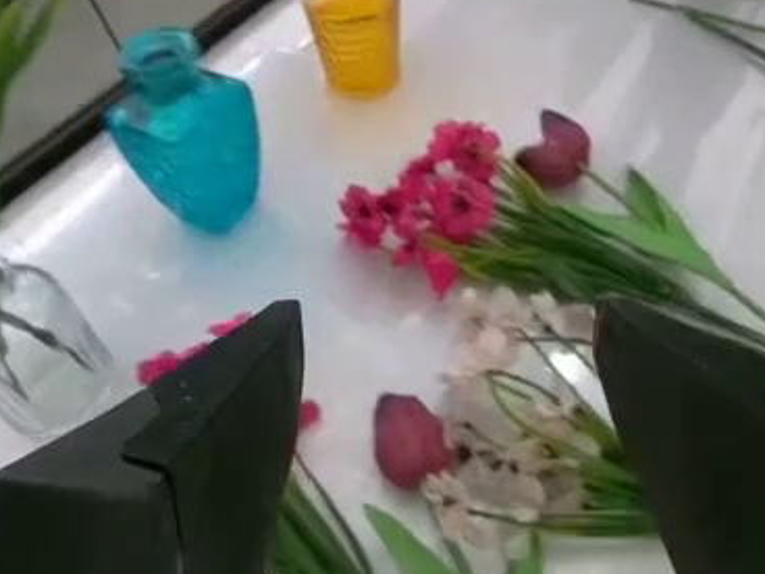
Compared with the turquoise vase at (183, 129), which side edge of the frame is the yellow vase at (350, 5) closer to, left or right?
right

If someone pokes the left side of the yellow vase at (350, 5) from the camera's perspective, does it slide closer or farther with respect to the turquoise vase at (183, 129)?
farther

